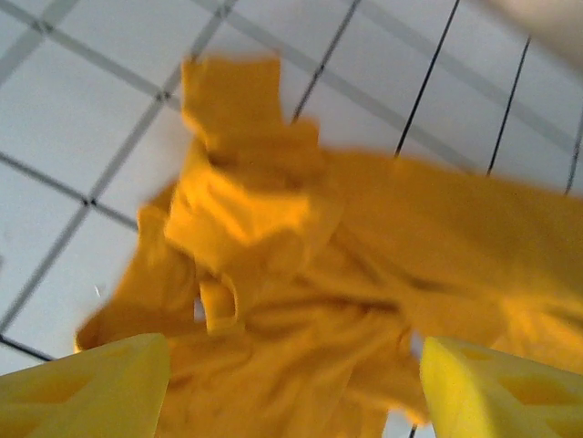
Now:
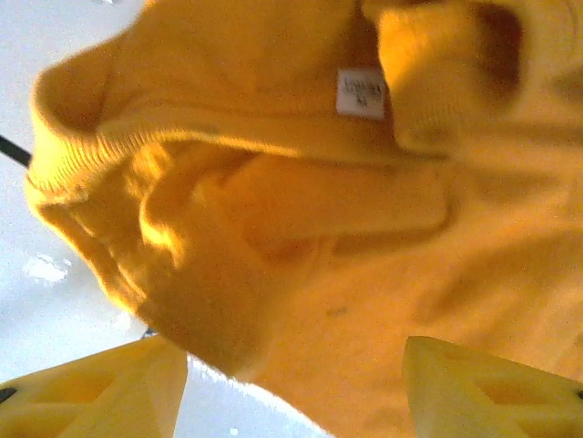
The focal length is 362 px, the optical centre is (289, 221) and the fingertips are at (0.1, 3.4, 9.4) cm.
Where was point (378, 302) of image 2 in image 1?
[239, 401]
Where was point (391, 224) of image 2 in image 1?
[225, 362]
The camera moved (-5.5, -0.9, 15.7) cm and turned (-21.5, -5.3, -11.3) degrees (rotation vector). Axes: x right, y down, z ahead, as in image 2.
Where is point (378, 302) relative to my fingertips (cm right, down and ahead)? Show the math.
In image 1: (239, 401)
Lens distortion: small
With the camera's turn undone = (239, 401) rotated by (21.5, 5.3, 11.3) degrees = (258, 244)
Parallax in x = 258 − 378 = -120 px
Pixels from centre = 258 − 289 = -31 px
Depth = (focal length × move right − pixels from centre × move ahead) ÷ parallax = (362 × (-5.5) − (-31) × 15.7) ÷ (-120) = (-1991 − (-486.7)) ÷ (-120) = -1504.3 ÷ (-120) = 12.5 cm
Right of the camera = (x − centre x) × depth ÷ focal length = (378 − 289) × 12.5 ÷ 362 = 3.1 cm
Down from the camera = (y − centre y) × depth ÷ focal length = (302 − 221) × 12.5 ÷ 362 = 2.8 cm
Offset = (right, down, depth) − fingertips = (3.1, 2.8, 12.5) − (0.1, 3.4, 9.4) = (3.0, -0.6, 3.1) cm
If I closed now, would that point be between the fingertips? no
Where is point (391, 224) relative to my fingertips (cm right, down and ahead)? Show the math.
In image 1: (225, 362)
Lens distortion: small
With the camera's turn undone = (225, 362) rotated by (21.5, 5.3, 11.3) degrees = (251, 209)
Parallax in x = 251 − 391 = -140 px
Pixels from centre = 251 − 289 = -38 px
Depth = (focal length × move right − pixels from centre × move ahead) ÷ parallax = (362 × (-5.5) − (-38) × 15.7) ÷ (-140) = (-1991 − (-596.6)) ÷ (-140) = -1394.4 ÷ (-140) = 10.0 cm
Right of the camera = (x − centre x) × depth ÷ focal length = (391 − 289) × 10.0 ÷ 362 = 2.8 cm
Down from the camera = (y − centre y) × depth ÷ focal length = (224 − 221) × 10.0 ÷ 362 = 0.1 cm
Offset = (right, down, depth) − fingertips = (2.8, 0.1, 10.0) − (0.1, 3.4, 9.4) = (2.7, -3.3, 0.6) cm
If I closed now, would that point be between the fingertips? no
